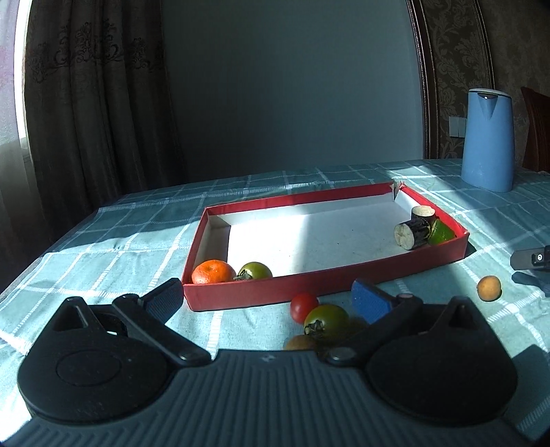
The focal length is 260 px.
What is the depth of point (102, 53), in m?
0.71
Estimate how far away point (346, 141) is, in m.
1.13
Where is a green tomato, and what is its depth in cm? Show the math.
Location: (253, 270)
Edge pixels: (239, 271), (270, 270)
Span in pixels = sqrt((270 - 239)**2 + (271 - 270)**2) = 31 px
Physical span ~ 2.8 cm
Depth = focal length * physical span / span in pixels = 260 * 2.8 / 31 = 23.5 cm
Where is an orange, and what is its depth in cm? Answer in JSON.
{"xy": [212, 270], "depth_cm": 23.1}
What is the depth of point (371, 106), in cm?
103.2
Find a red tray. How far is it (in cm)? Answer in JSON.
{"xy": [350, 224], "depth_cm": 35.3}
